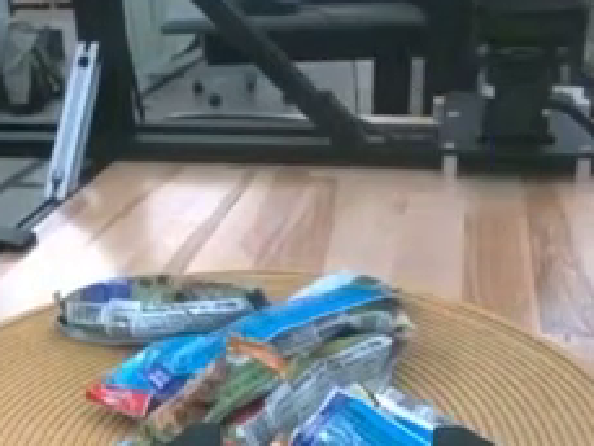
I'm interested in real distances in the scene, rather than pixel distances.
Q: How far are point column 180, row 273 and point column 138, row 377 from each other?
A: The distance is about 16.7 centimetres.
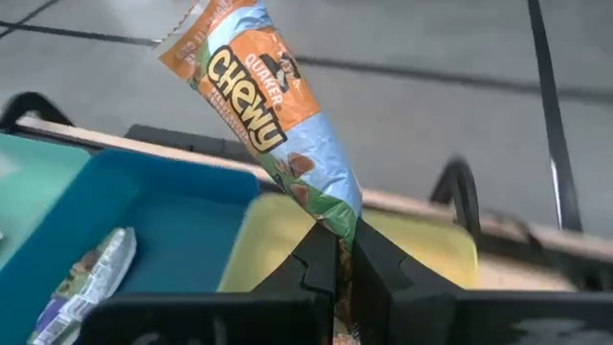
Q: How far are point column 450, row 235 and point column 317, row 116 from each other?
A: The distance is about 20.4 centimetres.
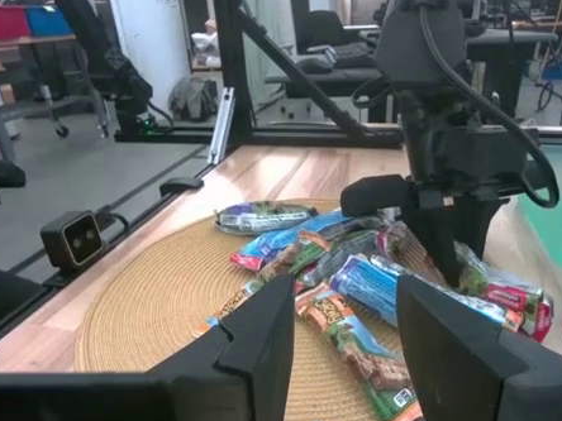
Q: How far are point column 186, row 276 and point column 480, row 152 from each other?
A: The distance is about 28.2 centimetres.
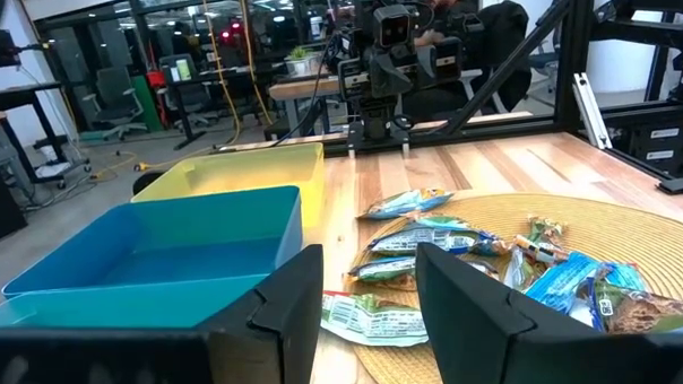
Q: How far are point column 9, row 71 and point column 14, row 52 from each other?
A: The distance is about 21.1 centimetres.
